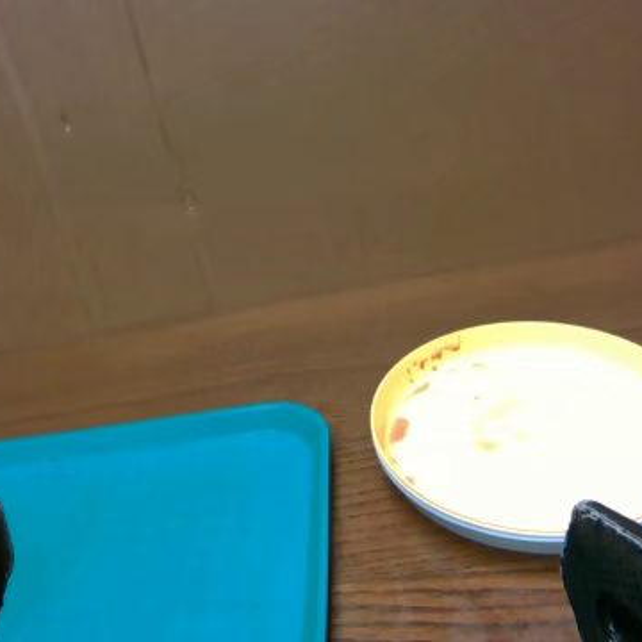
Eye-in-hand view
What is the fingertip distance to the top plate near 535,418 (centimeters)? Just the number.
30.6
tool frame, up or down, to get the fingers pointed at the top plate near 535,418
down
